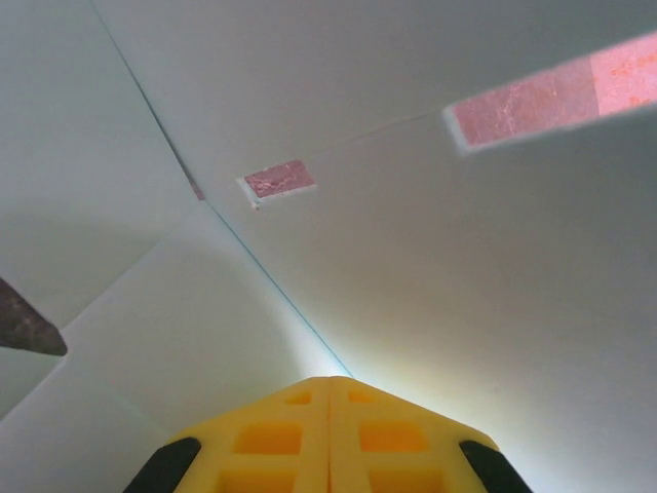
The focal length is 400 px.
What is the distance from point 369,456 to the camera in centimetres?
5.9

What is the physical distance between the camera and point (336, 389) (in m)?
0.082

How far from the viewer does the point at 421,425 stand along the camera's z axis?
2.70 inches

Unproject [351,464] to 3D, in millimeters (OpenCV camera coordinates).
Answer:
(4, 31, 57)

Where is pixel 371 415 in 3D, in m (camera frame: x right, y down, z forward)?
(0.008, 0.030, 0.072)

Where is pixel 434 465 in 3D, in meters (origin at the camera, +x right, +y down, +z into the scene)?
(0.016, 0.031, 0.058)

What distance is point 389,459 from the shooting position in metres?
0.059

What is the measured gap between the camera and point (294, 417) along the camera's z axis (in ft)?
0.235

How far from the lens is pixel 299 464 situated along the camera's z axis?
5.8 centimetres

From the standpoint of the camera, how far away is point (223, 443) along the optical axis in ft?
0.208

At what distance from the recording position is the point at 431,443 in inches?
2.51

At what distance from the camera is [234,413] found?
7.2 centimetres
